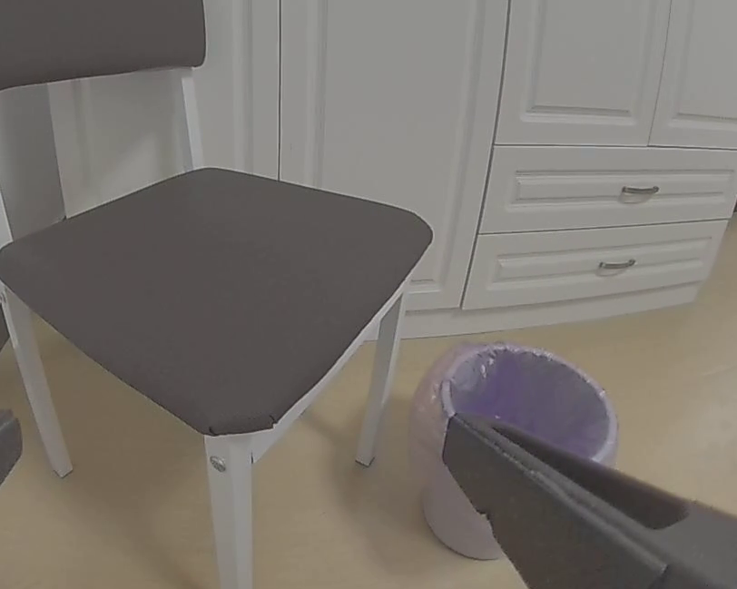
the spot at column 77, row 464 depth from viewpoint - 0.66 meters
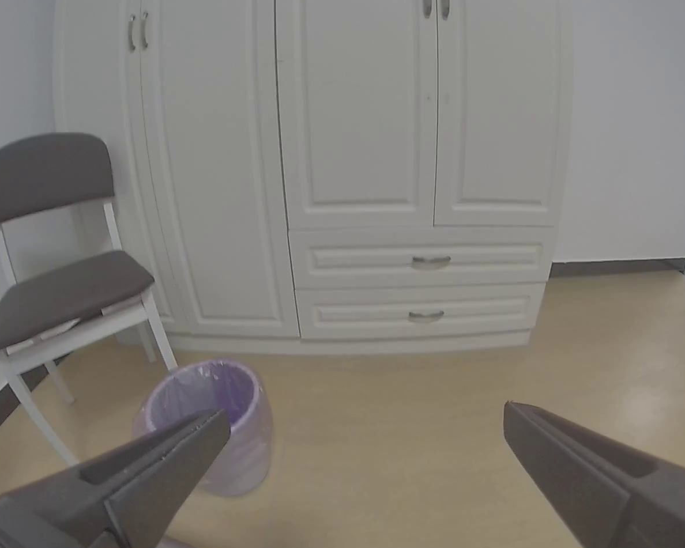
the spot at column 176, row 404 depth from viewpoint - 0.56 meters
